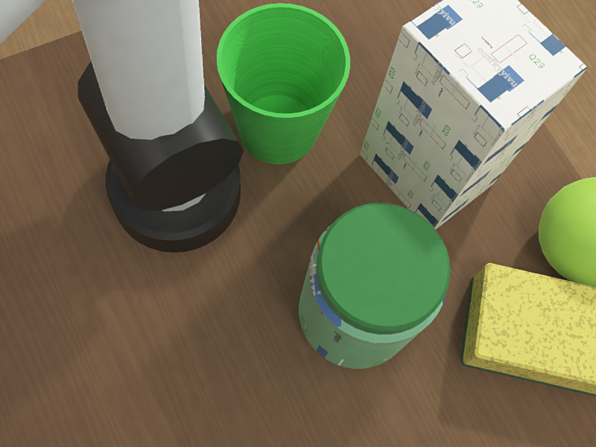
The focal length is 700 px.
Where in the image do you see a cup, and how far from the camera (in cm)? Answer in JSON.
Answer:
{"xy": [281, 78], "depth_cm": 54.4}

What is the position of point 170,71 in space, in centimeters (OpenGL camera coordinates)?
(-6.1, 7.2, -33.4)

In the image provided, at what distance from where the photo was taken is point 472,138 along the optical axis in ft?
1.339

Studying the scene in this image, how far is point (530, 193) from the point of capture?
551 millimetres

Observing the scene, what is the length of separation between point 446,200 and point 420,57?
4.52 inches

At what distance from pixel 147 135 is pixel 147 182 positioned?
0.091ft

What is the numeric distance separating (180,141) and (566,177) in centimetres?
32.7

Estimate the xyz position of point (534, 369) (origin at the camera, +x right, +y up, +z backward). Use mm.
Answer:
(157, -97, -465)

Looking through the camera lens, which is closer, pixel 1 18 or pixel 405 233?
pixel 1 18

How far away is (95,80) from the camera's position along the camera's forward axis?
1.329 feet

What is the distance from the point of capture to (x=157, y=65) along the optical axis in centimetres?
32.5

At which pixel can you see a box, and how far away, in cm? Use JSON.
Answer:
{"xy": [463, 101], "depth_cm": 39.3}

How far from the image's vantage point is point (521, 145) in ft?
1.559

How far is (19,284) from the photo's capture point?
499mm

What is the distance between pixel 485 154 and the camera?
40.7 centimetres

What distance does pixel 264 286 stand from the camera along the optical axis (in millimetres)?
510

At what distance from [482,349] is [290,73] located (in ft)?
0.809

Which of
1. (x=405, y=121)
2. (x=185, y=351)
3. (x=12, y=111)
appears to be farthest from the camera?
(x=12, y=111)

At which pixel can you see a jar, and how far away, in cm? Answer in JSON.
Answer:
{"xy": [372, 284], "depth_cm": 39.0}

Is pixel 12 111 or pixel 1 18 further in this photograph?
pixel 12 111
